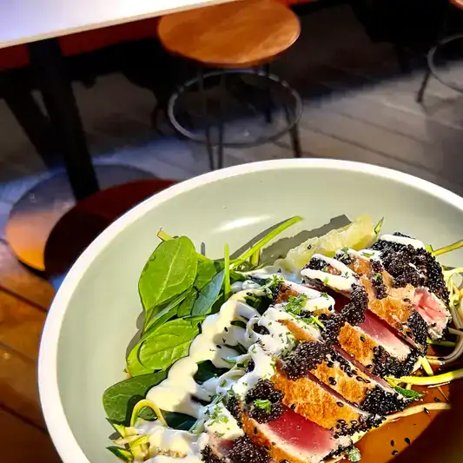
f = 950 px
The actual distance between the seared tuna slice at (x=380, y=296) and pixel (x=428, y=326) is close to 28 mm.
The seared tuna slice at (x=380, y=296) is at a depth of 435 mm.
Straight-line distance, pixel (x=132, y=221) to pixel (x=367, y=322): 121 mm.
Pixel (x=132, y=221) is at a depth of 449 mm.
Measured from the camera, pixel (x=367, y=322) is 433 mm away.
